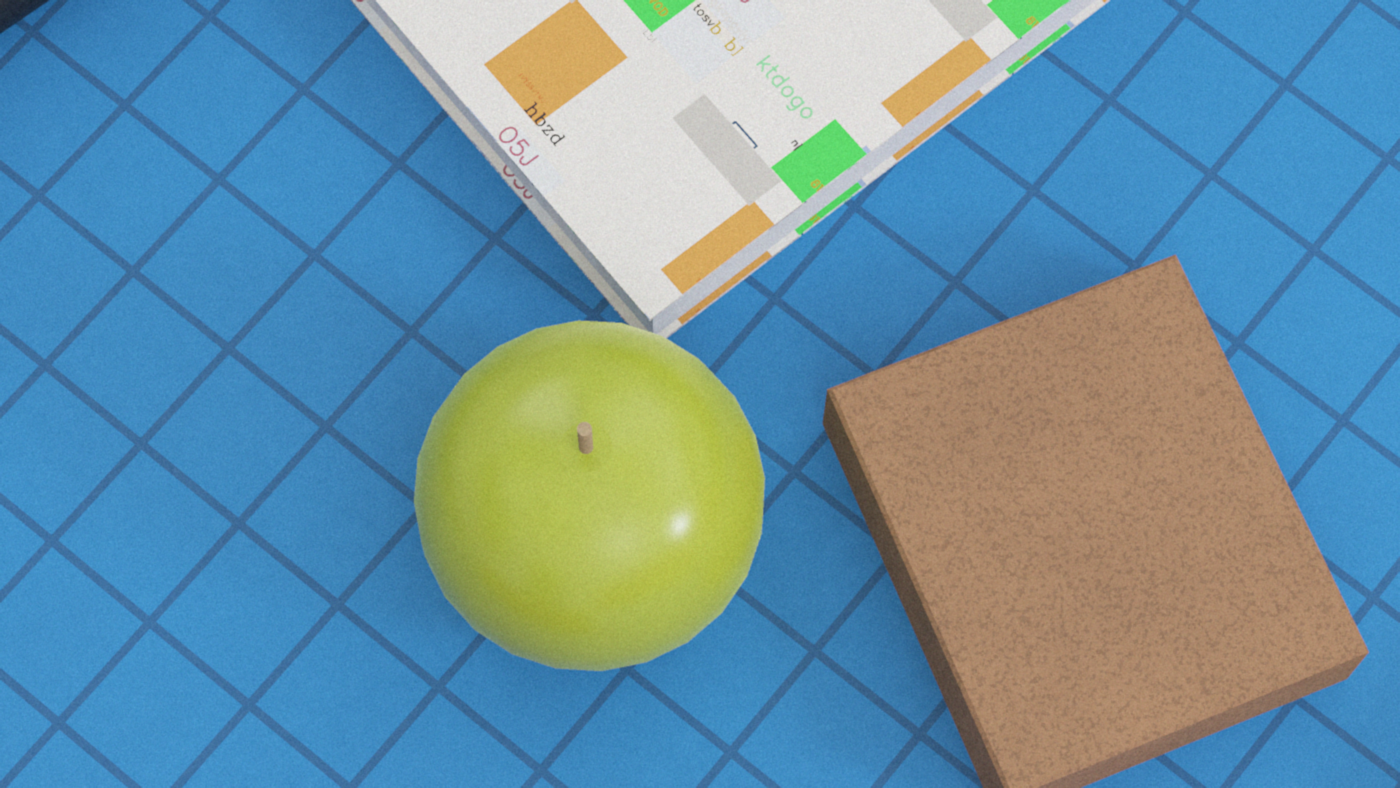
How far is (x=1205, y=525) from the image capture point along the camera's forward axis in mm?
594

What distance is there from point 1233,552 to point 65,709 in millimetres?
215

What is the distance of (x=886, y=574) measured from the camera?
613mm

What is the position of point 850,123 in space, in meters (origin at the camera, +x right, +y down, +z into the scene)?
(0.029, -0.051, 0.623)

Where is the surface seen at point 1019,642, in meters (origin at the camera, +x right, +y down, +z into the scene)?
(0.057, 0.044, 0.587)

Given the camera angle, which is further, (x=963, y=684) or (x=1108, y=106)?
(x=1108, y=106)

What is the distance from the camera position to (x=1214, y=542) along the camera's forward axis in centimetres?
59.3

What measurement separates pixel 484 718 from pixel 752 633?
5.2cm

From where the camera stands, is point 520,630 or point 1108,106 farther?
point 1108,106

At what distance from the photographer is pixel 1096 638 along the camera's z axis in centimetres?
58.7

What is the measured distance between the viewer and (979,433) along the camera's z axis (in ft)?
1.965

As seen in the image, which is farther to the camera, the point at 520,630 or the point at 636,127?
the point at 636,127

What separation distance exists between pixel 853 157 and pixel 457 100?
0.079 m

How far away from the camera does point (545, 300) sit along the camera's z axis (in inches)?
24.81

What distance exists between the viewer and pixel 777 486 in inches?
24.35

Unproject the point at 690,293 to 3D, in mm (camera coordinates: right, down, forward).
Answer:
(-2, -19, 621)

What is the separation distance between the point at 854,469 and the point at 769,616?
32mm

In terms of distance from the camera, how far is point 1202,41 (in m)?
0.648

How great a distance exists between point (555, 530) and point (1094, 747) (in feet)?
0.343

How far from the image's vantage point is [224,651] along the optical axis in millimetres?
608
